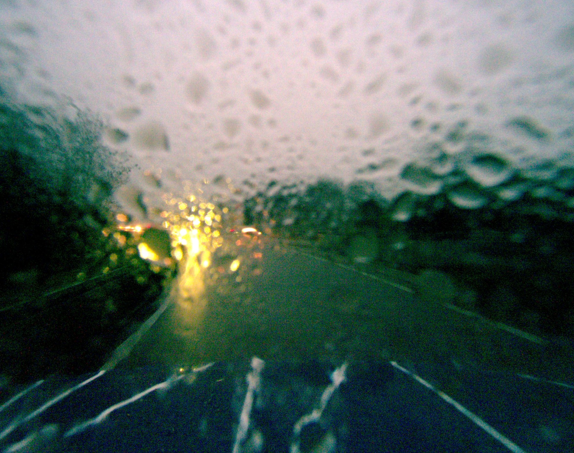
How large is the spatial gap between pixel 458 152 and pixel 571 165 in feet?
37.5

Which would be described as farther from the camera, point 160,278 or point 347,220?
point 347,220

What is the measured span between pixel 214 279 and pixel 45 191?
418 inches

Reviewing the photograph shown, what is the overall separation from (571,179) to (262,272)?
1524 inches

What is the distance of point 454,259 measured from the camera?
805 cm

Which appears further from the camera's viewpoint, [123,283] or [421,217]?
[421,217]

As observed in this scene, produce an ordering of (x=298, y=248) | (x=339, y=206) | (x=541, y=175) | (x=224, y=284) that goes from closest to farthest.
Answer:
(x=224, y=284), (x=298, y=248), (x=541, y=175), (x=339, y=206)

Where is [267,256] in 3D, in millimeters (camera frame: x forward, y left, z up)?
(11588, 909, -1346)

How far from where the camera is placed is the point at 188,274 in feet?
30.1

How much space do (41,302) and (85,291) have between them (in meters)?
0.83

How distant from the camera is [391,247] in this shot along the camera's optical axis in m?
9.12

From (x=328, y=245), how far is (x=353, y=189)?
4770 cm

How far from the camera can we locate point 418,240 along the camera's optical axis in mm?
8273

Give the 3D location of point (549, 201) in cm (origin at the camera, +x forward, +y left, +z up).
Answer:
(3486, -3100, 291)

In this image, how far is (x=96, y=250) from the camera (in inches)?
793

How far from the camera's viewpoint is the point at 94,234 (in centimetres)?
2206

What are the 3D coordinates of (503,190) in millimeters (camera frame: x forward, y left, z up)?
(40430, -30134, 5070)

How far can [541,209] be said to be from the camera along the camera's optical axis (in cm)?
3445

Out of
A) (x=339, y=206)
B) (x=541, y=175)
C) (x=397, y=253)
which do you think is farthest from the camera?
(x=339, y=206)

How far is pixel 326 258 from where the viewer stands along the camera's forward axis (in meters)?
10.2

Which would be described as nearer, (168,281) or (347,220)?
(168,281)

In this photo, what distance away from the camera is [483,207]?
129ft

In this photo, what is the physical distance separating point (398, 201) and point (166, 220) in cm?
3985
